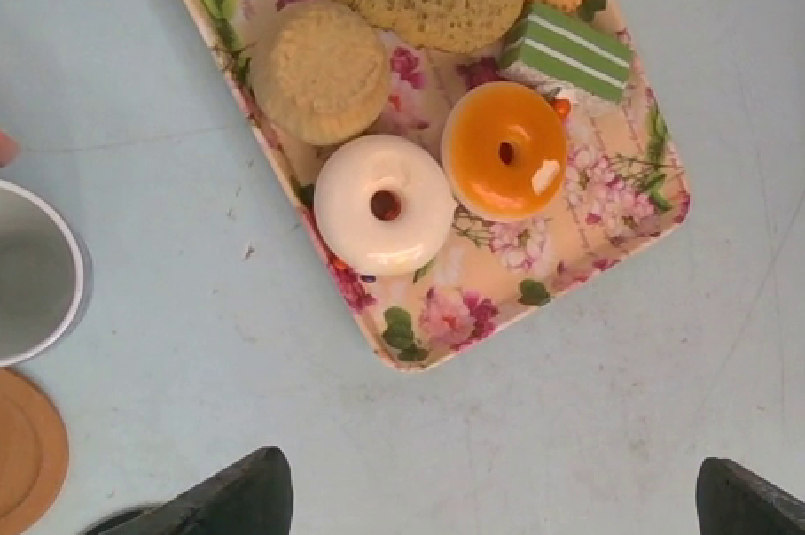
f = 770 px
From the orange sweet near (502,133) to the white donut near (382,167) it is 65 millimeters.
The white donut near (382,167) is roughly 67 millimeters across.
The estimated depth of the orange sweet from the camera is 387 millimeters.
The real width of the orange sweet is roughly 66 millimeters.
